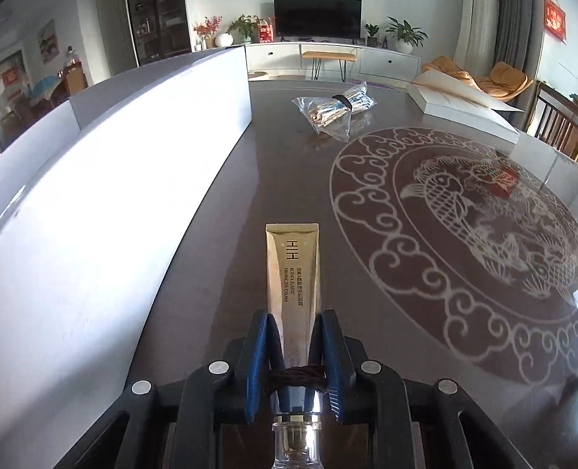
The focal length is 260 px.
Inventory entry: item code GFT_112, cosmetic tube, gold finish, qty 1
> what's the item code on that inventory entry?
The item code is GFT_112.
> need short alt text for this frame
Gripper holding a gold tube above a dark table
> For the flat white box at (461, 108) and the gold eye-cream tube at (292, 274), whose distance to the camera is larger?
The farther one is the flat white box.
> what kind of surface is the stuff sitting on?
It's a dark, glossy tabletop with a pale ornamental pattern on it.
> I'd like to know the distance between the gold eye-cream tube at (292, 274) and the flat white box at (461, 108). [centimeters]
Roughly 43.3 cm in a straight line.
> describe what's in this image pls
A dark gripper holds a shiny gold tube over a patterned dark table, with a big white box wall on the left, a clear plastic packet further back, and a living room with a TV and plants behind.
